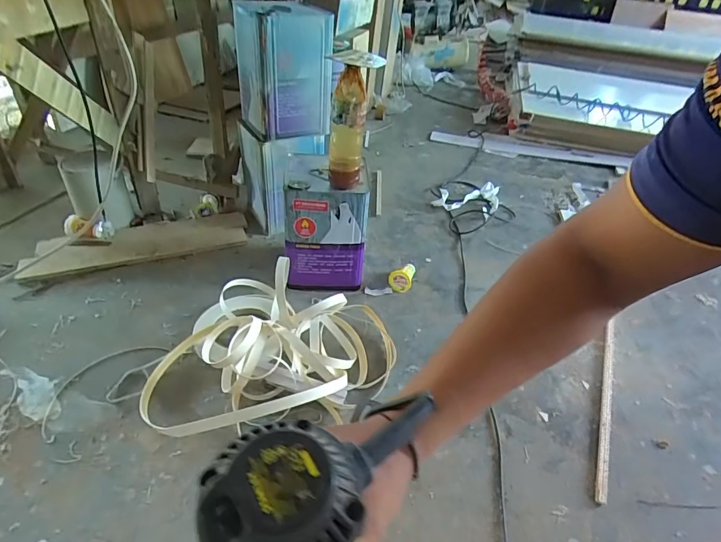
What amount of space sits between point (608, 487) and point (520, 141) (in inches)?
79.29

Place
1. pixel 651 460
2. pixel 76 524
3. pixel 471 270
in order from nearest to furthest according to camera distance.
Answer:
pixel 76 524 → pixel 651 460 → pixel 471 270

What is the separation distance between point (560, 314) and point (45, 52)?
1.720 m

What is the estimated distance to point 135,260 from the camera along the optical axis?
1.395 metres

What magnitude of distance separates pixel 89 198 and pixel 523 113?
7.110 ft

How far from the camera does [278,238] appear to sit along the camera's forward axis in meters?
1.572

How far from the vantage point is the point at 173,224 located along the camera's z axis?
61.92 inches

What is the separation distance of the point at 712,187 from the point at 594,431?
971 millimetres

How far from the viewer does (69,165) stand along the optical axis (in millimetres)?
1391

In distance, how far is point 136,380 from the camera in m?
1.065

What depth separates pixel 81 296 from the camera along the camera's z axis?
1264 millimetres

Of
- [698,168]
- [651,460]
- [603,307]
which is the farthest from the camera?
[651,460]

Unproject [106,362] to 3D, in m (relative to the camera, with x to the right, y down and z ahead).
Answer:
(-0.639, 0.230, 1.105)

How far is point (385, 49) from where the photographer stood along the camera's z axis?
8.506 feet

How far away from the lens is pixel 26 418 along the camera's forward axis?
3.161 ft

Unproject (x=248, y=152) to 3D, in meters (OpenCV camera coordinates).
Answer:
(-0.367, -0.387, 1.435)

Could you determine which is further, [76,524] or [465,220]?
[465,220]

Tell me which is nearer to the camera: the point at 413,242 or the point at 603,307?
the point at 603,307

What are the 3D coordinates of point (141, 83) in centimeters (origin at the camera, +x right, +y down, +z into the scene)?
(-65.2, -55.9, 131.1)

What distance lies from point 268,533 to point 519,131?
2655 millimetres

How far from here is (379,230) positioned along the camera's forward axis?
165.2 centimetres

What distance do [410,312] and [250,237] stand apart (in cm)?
63.4

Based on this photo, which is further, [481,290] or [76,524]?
[481,290]
